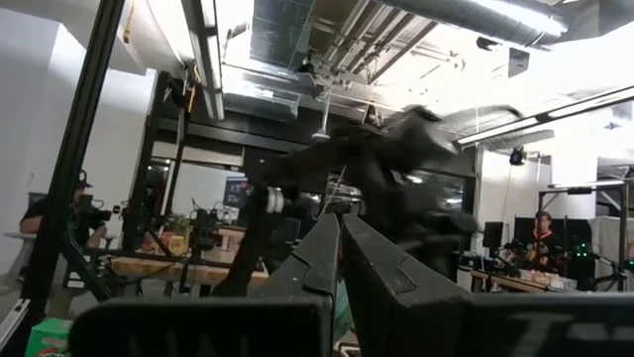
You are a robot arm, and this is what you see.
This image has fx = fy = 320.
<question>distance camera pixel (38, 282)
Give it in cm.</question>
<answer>64.4 centimetres</answer>
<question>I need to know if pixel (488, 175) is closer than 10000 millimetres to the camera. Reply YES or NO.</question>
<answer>YES</answer>
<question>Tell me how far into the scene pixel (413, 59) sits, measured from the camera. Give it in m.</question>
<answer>3.769 metres</answer>
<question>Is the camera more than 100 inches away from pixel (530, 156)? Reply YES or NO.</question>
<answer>YES</answer>
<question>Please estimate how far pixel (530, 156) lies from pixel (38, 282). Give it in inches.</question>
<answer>232.0 inches</answer>
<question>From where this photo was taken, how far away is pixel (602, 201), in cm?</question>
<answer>366.4 centimetres</answer>
